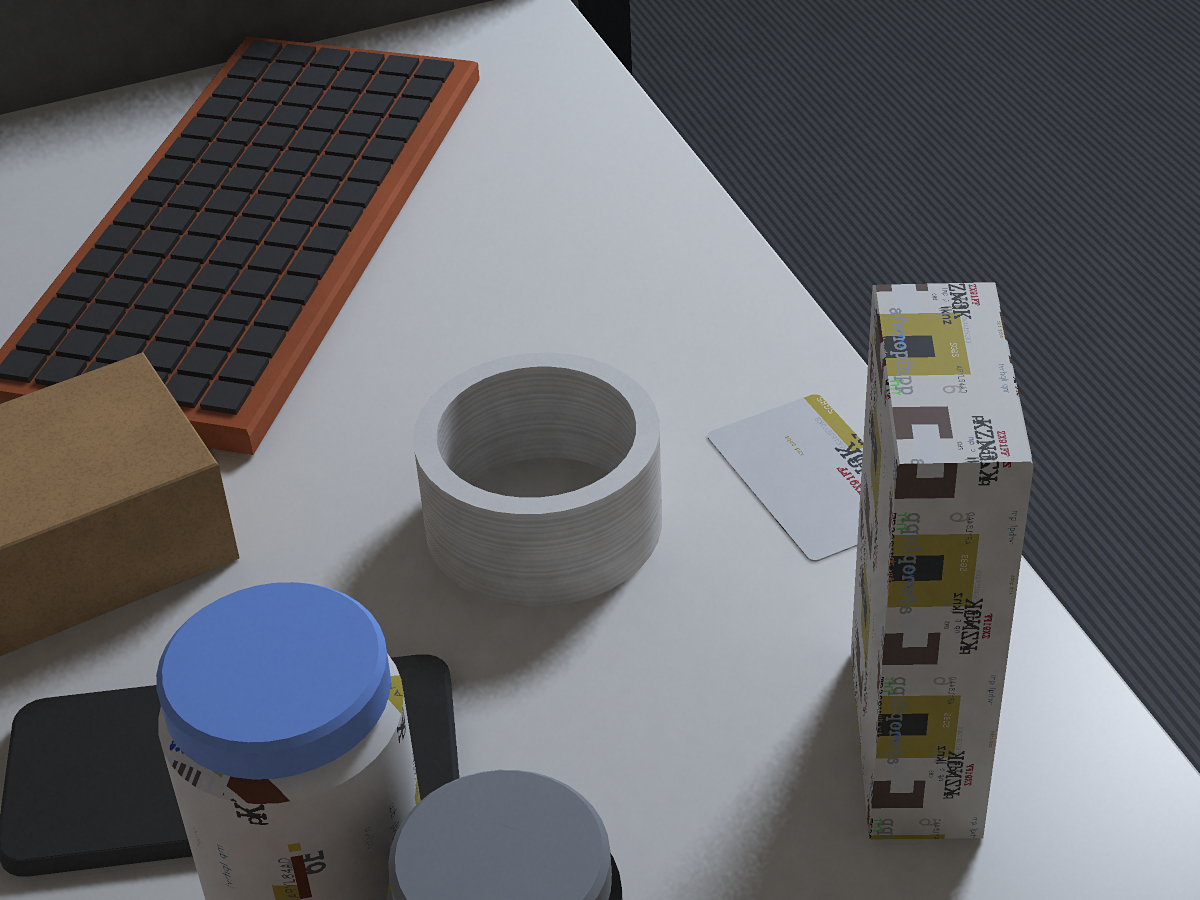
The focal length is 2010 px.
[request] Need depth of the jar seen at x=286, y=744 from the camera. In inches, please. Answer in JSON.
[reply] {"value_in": 21.1}
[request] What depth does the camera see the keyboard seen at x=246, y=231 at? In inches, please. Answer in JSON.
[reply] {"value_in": 36.4}
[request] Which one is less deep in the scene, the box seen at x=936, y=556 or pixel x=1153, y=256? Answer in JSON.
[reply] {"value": "box seen at x=936, y=556"}
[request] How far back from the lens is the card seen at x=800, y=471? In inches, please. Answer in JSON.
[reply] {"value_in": 31.8}
